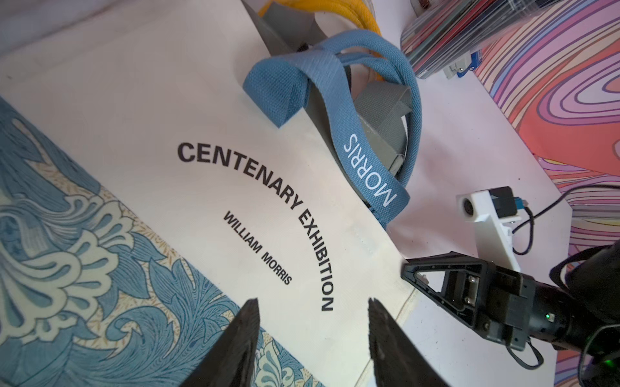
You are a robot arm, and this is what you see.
Query: Report the point-to-point distance between the point at 270,92 and the point at 400,281. Use mm. No need to be exact. Use a full sentence.
Result: Taking depth into account, the point at 270,92 and the point at 400,281 are 231 millimeters apart.
Query: What is the direct line distance between the point at 146,179 and the point at 511,328, in mm? No need to be exact. Use a full sentence.
Result: A straight line from the point at 146,179 to the point at 511,328 would be 336 millimeters long.
Query: depth of the point at 146,179
Use mm. No need to be exact. Use a full sentence.
Result: The z-distance from the camera to the point at 146,179 is 155 millimeters.
Query: How far would I have to move to get from the point at 361,209 to the point at 267,193 in a straight line, in mm? No need to be exact. Use a full sentence.
Result: As the crow flies, the point at 361,209 to the point at 267,193 is 102 millimeters.
Query: The point at 511,328 vs the point at 274,83: is the first one farther from the camera? Return a boolean.
Result: True
Query: depth check: the point at 400,281 beyond the point at 270,92? Return a boolean.
Result: True
